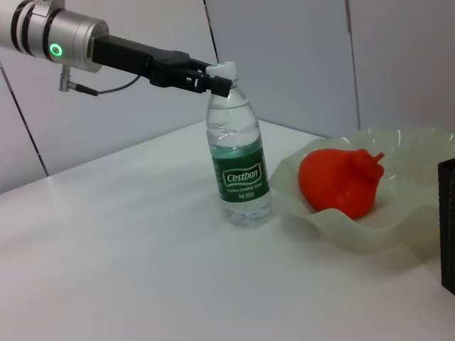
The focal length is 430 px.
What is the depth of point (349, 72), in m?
0.594
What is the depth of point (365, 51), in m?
0.554
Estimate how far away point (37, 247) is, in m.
0.561
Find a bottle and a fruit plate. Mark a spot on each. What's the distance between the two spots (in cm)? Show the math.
Bottle: pixel (232, 124), depth ≈ 44.5 cm
Fruit plate: pixel (408, 185), depth ≈ 49.9 cm
Difference in the image plane ≈ 21.2 cm
Depth difference = 49.9 - 44.5 = 5.4 cm
Straight-line distance = √(difference in the image plane² + depth difference²) = √(21.2² + 5.4²) = 21.9 cm
